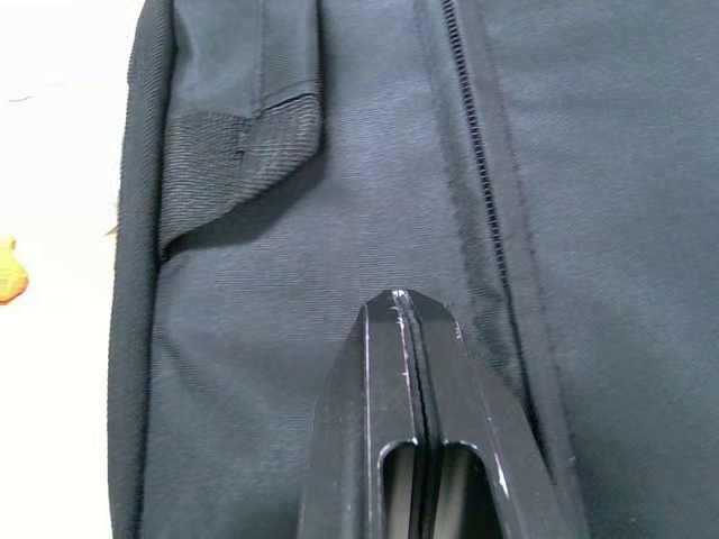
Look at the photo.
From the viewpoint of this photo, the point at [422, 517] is 6.4 cm away.
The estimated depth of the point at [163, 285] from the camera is 11.8 cm.
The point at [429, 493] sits 6.2 cm from the camera.
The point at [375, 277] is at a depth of 10.6 cm.
